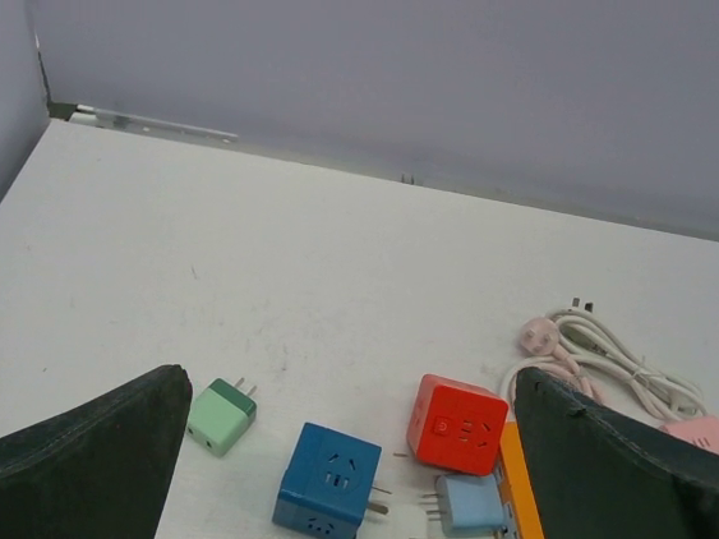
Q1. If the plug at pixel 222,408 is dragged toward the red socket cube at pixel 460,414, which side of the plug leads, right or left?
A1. right

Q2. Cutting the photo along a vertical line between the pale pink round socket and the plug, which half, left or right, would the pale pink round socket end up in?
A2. right

